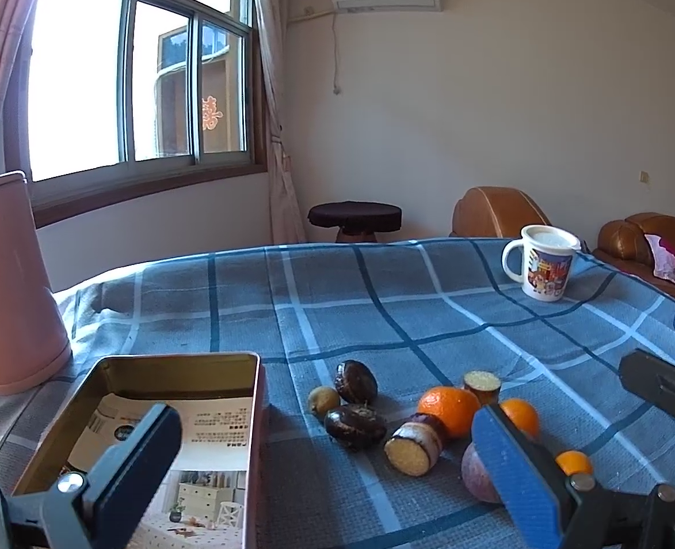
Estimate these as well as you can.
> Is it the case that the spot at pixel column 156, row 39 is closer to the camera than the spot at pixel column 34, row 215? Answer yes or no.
no
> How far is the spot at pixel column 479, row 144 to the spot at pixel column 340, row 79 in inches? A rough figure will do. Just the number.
44
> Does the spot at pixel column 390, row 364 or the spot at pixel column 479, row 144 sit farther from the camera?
spot at pixel column 479, row 144
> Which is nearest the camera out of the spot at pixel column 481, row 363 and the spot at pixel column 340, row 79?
spot at pixel column 481, row 363
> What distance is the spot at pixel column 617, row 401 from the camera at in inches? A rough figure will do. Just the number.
10
